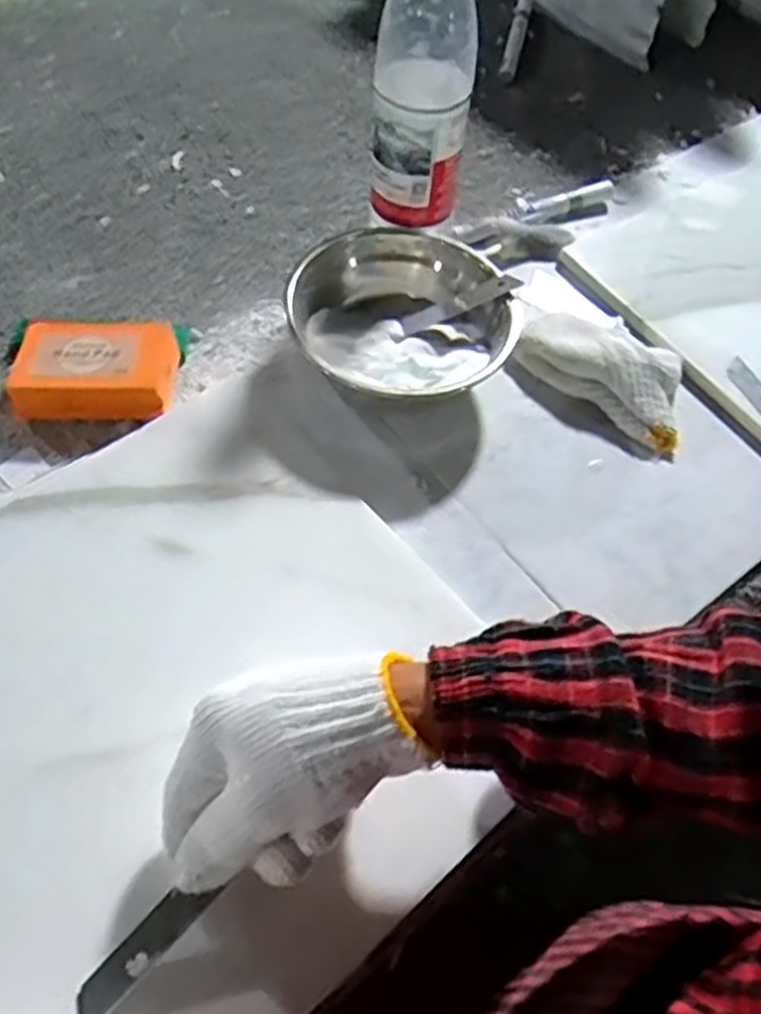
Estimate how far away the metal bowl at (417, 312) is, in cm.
53.8
